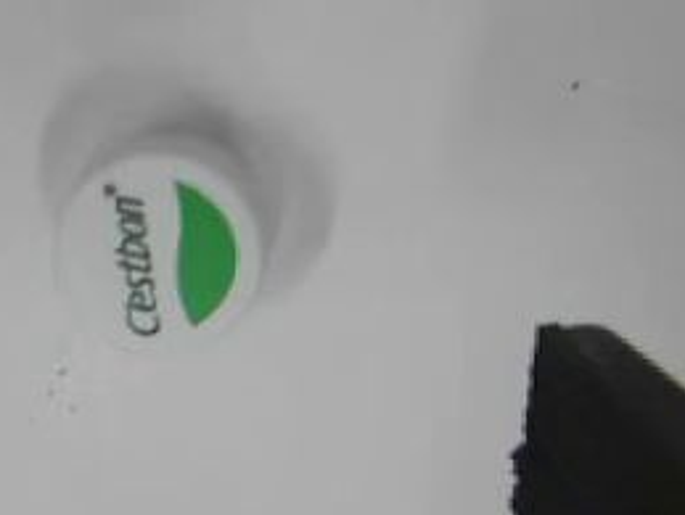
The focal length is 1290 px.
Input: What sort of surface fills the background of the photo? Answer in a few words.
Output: A plain, pale grey-white surface
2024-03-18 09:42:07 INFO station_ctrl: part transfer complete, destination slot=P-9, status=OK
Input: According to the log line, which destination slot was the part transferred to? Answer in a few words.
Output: P-9
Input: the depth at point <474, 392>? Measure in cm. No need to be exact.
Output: 20
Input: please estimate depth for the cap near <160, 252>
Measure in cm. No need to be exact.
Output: 19
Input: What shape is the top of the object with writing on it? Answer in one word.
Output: Round
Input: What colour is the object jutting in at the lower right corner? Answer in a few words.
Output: Black
